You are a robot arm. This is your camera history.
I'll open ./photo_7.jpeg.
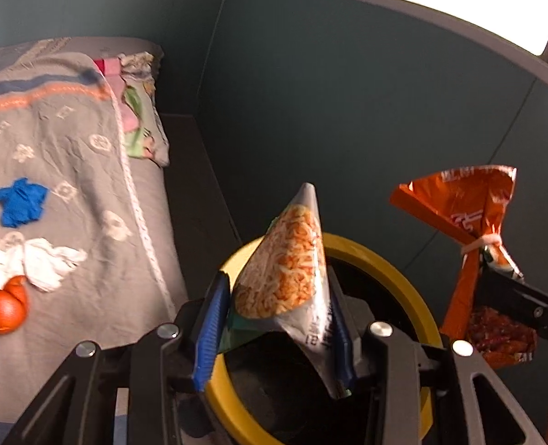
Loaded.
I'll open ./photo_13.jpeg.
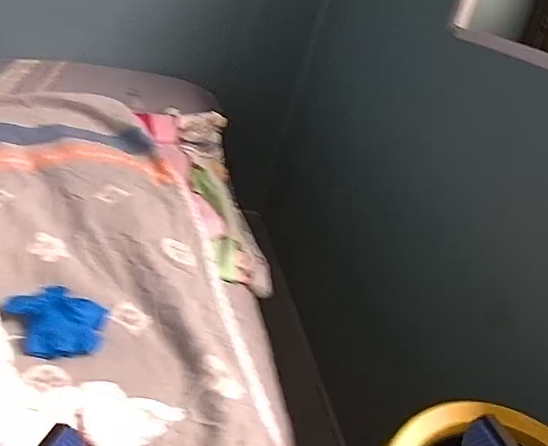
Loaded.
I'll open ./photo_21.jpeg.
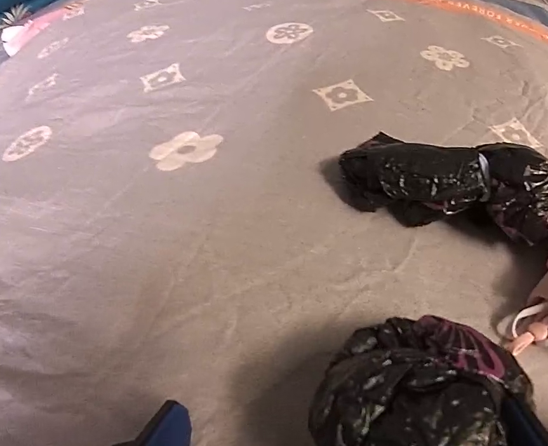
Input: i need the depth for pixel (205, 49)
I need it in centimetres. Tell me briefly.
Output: It's roughly 35.4 centimeters from the lens.
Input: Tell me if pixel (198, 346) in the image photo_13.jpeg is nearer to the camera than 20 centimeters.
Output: No
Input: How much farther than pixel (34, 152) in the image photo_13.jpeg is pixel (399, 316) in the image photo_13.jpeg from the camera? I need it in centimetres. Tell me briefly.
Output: Estimated 20.8 centimeters.
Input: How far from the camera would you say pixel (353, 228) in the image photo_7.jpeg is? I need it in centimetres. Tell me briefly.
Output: About 54.5 centimeters from the camera.
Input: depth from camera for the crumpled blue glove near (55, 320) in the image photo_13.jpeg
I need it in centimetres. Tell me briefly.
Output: Roughly 38.7 centimeters.
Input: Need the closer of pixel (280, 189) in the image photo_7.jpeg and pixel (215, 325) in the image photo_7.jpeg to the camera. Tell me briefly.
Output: Pixel (215, 325) in the image photo_7.jpeg, by the look of it.
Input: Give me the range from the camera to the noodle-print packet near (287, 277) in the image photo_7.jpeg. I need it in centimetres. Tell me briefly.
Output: About 9.6 centimeters from the camera.
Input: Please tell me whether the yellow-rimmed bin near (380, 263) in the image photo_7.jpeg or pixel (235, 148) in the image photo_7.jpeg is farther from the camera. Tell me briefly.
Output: Pixel (235, 148) in the image photo_7.jpeg is the farther one.
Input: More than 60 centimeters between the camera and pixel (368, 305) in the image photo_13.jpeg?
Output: Yes
